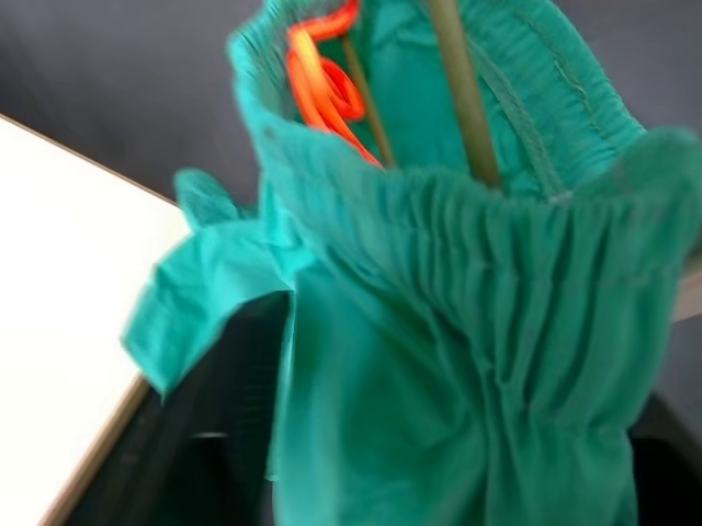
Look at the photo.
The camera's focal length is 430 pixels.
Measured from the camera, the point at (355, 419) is 3.3 inches away.
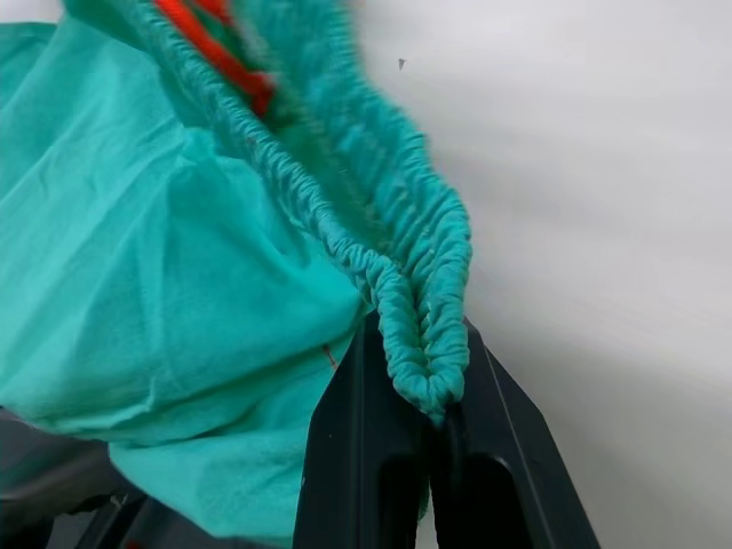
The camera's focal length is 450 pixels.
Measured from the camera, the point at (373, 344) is 2.7 inches away.
